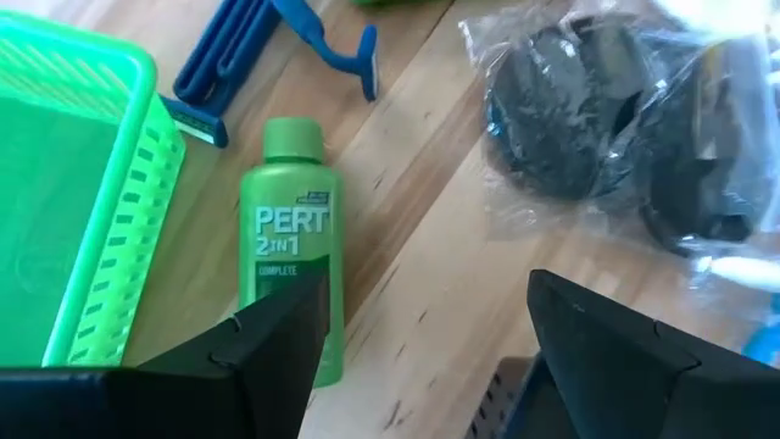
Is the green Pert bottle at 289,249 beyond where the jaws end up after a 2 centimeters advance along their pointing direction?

Yes.

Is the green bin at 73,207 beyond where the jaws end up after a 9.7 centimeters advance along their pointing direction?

No.

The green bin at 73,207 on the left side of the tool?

Yes.

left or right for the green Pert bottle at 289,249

left

